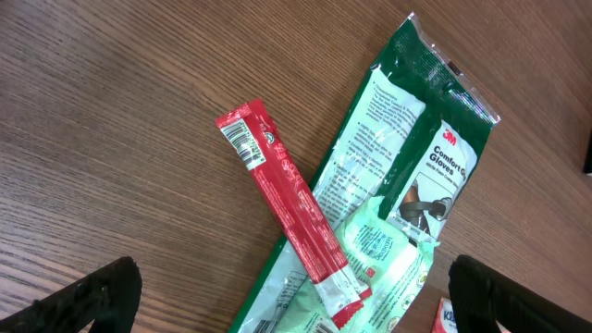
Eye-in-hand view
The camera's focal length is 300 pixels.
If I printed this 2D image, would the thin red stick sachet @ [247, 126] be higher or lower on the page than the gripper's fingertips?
higher
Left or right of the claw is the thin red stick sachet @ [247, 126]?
left
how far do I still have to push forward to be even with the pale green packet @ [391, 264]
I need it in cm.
8.3
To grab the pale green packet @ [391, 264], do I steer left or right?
right
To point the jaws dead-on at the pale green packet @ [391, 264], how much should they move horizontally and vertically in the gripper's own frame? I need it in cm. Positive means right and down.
6.5, 7.6
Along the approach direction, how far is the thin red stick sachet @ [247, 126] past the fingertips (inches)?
4.4
